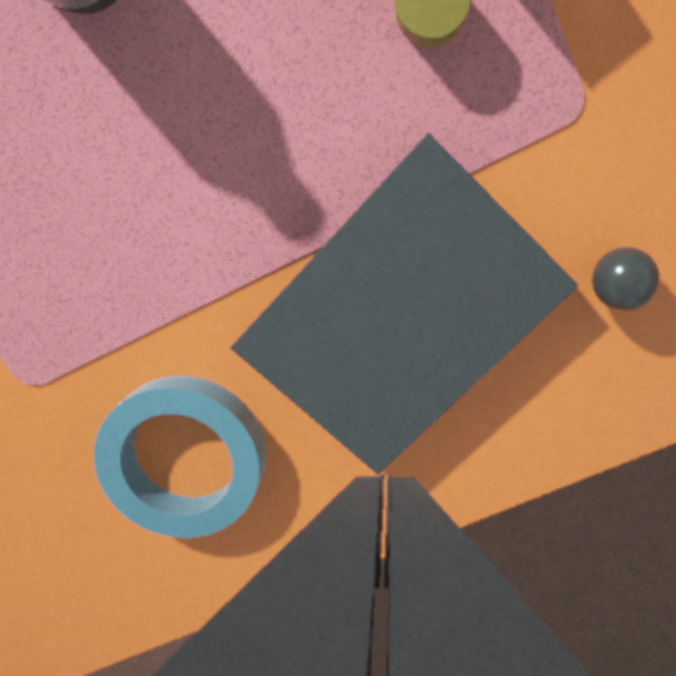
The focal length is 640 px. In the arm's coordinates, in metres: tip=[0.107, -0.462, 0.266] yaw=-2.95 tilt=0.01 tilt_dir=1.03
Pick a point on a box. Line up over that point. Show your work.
Box: pixel (404, 307)
Going straight down, the gripper lands at: (396, 294)
Gap right in the picture ≈ 0.006 m
Gap up in the picture ≈ -0.008 m
Picture right, in the arm's axes = (cos(yaw), sin(yaw)) = (cos(-2.95), sin(-2.95)) = (-0.982, -0.190)
Picture up, in the arm's axes = (-sin(yaw), cos(yaw)) = (0.190, -0.982)
Move = gap right * picture right + gap up * picture up = 0.006 * (-0.982, -0.190) + (-0.008) * (0.190, -0.982) = (-0.007, 0.007) m
New position = tip + move = (0.107, -0.462) + (-0.007, 0.007) = (0.100, -0.455) m
Length of the move = sqrt((-0.007)^2 + 0.007^2) = 0.010 m
Lined up already (within 0.02 m)? 0.010 < 0.02, so yes
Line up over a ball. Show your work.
Ball: pixel (626, 278)
Going straight down, the gripper lands at: (396, 294)
Gap right in the picture ≈ 0.134 m
Gap up in the picture ≈ 0.016 m
Picture right, in the arm's axes = (cos(yaw), sin(yaw)) = (cos(-2.95), sin(-2.95)) = (-0.982, -0.190)
Picture up, in the arm's axes = (-sin(yaw), cos(yaw)) = (0.190, -0.982)
Move = gap right * picture right + gap up * picture up = 0.134 * (-0.982, -0.190) + 0.016 * (0.190, -0.982) = (-0.129, -0.041) m
New position = tip + move = (0.107, -0.462) + (-0.129, -0.041) = (-0.022, -0.503) m
Length of the move = sqrt((-0.129)^2 + (-0.041)^2) = 0.135 m
Lined up already (within 0.02 m)? 0.135 >= 0.02, so no
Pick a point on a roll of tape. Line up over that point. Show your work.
Roll of tape: pixel (166, 504)
Going straight down, the gripper lands at: (396, 294)
Gap right in the picture ≈ -0.157 m
Gap up in the picture ≈ -0.160 m
Picture right, in the arm's axes = (cos(yaw), sin(yaw)) = (cos(-2.95), sin(-2.95)) = (-0.982, -0.190)
Picture up, in the arm's axes = (-sin(yaw), cos(yaw)) = (0.190, -0.982)
Move = gap right * picture right + gap up * picture up = -0.157 * (-0.982, -0.190) + (-0.160) * (0.190, -0.982) = (0.124, 0.187) m
New position = tip + move = (0.107, -0.462) + (0.124, 0.187) = (0.231, -0.275) m
Length of the move = sqrt(0.124^2 + 0.187^2) = 0.224 m
Lined up already (within 0.02 m)? 0.224 >= 0.02, so no
